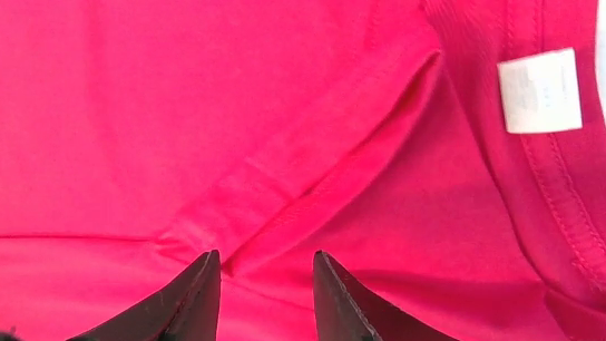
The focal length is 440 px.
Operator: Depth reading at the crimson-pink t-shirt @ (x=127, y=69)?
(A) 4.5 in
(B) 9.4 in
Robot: B
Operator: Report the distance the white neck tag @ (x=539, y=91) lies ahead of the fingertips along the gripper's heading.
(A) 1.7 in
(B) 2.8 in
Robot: A
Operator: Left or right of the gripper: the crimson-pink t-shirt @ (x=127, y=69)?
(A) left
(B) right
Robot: A
